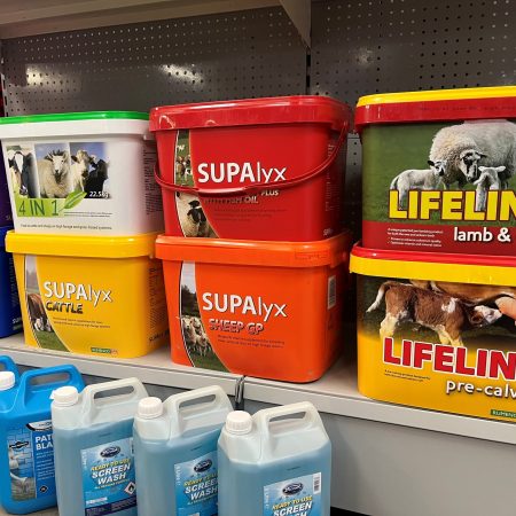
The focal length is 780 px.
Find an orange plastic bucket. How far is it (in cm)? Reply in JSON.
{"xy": [255, 305], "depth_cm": 143.2}
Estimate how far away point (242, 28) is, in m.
1.789
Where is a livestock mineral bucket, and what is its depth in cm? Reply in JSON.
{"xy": [253, 167], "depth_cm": 139.5}
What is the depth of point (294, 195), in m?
1.381
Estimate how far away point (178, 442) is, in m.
1.291
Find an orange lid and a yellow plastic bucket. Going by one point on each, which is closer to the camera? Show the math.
Orange lid: pixel (255, 252), depth ≈ 140.9 cm
Yellow plastic bucket: pixel (91, 294), depth ≈ 155.9 cm
Comparison: 140.9 < 155.9
Closer: orange lid
